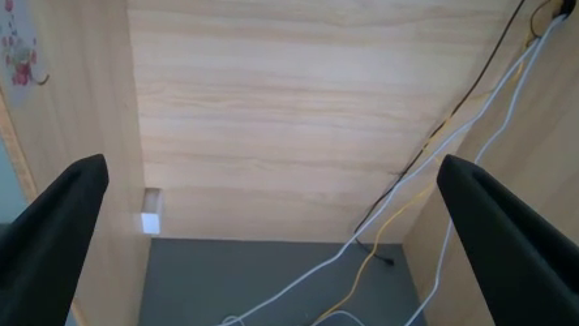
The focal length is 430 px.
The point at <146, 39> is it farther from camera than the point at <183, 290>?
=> No.
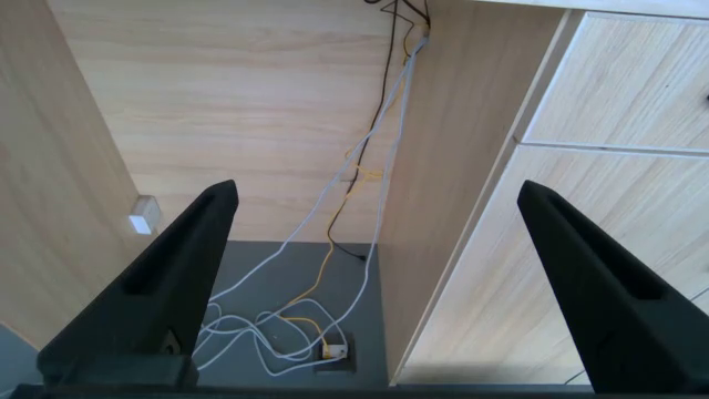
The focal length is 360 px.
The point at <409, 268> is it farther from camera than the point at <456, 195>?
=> Yes.
